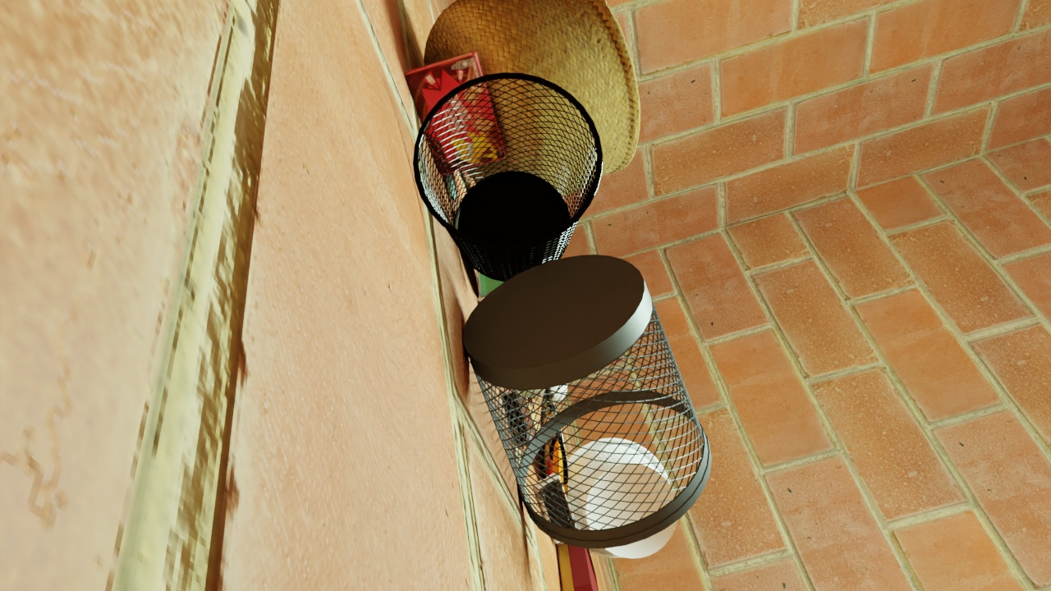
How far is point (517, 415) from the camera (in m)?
0.984
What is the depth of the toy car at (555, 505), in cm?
104.1
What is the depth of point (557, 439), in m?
1.192
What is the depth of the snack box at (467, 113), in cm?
92.8
